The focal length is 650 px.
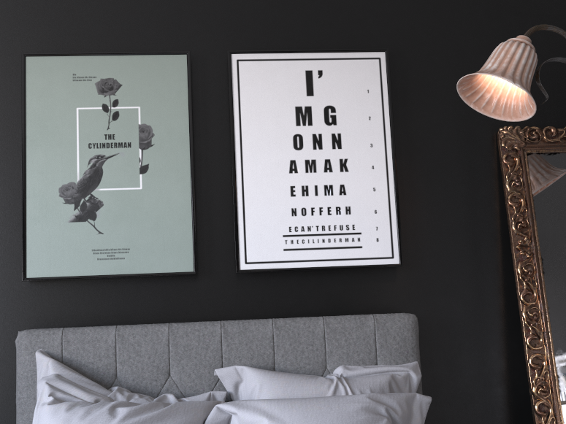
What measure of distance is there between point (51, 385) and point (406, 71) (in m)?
2.21

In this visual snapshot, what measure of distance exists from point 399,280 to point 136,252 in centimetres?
125

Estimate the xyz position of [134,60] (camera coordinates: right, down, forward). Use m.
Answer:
(-0.71, -0.72, 3.12)

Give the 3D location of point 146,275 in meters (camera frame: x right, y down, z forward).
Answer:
(-0.63, 0.29, 2.94)

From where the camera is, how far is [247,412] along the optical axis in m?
2.37

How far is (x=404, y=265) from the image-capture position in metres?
3.13

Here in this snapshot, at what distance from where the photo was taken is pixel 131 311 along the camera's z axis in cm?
296

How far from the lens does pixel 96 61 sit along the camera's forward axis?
310 cm

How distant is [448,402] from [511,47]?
1.60 m

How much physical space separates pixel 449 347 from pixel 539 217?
766 millimetres

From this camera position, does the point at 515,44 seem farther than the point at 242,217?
No

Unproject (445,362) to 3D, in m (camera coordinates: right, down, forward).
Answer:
(0.77, 0.72, 3.06)

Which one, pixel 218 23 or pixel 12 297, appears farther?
pixel 218 23

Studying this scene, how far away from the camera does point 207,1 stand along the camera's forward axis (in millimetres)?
3263

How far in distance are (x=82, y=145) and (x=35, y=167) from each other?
236 mm

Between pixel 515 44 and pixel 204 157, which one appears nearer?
pixel 515 44

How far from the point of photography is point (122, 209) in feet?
9.81

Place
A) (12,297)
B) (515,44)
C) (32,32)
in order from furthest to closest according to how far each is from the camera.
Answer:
(32,32) > (12,297) > (515,44)

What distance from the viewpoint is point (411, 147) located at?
3236 millimetres

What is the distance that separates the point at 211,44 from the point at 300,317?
1405 mm

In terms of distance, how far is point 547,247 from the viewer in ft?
10.3

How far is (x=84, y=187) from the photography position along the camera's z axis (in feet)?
9.82

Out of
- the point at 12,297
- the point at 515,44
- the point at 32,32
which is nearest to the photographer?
the point at 515,44
